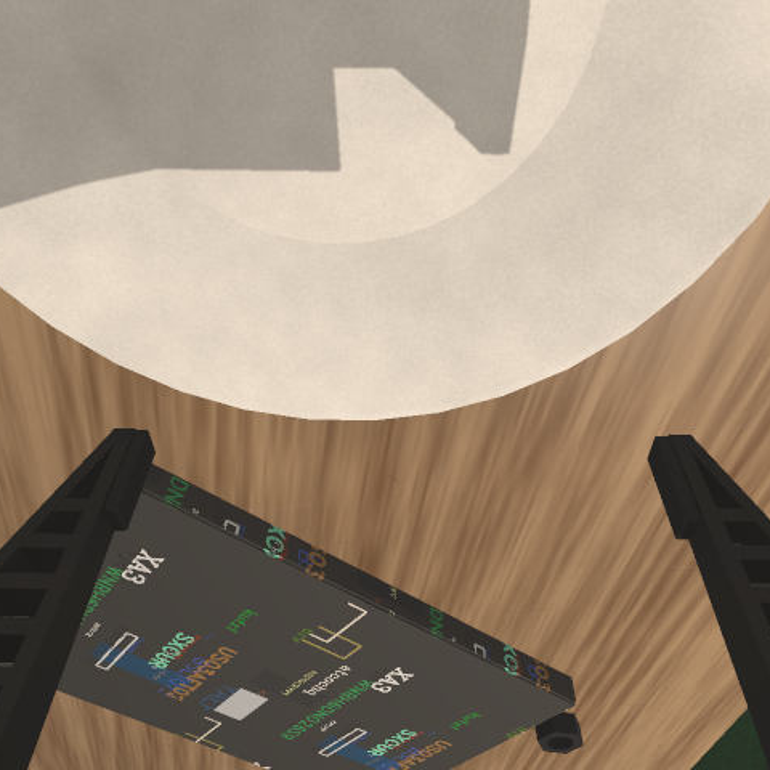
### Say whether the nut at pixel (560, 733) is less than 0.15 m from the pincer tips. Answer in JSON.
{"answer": false}

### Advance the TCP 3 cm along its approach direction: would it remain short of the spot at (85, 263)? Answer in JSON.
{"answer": true}

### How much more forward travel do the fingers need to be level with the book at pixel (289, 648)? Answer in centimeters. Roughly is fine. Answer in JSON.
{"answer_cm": 6}

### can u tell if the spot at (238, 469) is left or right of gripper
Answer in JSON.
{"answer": "left"}

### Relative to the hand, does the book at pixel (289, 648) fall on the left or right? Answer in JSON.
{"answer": "left"}

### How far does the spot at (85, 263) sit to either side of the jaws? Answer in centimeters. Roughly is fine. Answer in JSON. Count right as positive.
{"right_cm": -8}

